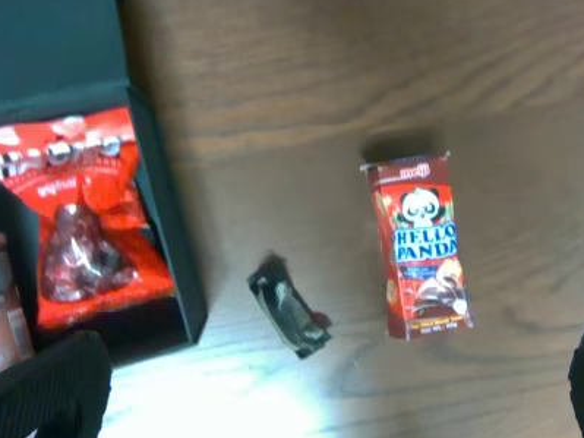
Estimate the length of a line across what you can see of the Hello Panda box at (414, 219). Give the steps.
Real size ≈ 14.2 cm
Edge pixels: (405, 158), (432, 333)
Apparent size = √((432 - 405)² + (333 - 158)²) = 177 px
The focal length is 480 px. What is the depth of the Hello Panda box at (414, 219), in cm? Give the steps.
Distance from the camera = focal length · real size / apparent size = 480 · 14.2 / 177 = 38.5 cm
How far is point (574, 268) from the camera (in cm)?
45.4
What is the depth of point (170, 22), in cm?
39.4
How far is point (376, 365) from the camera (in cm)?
42.1
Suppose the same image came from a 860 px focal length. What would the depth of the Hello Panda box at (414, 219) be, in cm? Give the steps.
Distance from the camera = focal length · real size / apparent size = 860 · 14.2 / 177 = 69.0 cm
